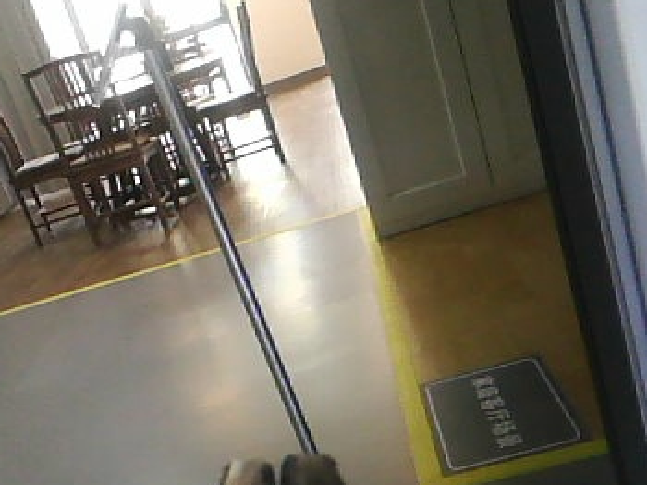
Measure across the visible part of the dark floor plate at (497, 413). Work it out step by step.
Actual size ≈ 29.7 cm
Edges: (434, 431), (563, 396)
Apparent size = √((563 − 434)² + (431 − 396)²) = 134 px
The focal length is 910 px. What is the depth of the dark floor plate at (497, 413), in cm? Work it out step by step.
Distance = focal length × actual size ÷ apparent size = 910 × 29.7 ÷ 134 = 201.7 cm
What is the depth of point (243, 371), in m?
2.834
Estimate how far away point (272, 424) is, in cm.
240.7
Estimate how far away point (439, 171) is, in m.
3.649
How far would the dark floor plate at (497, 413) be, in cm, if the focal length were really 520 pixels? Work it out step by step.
Distance = focal length × actual size ÷ apparent size = 520 × 29.7 ÷ 134 = 115.3 cm
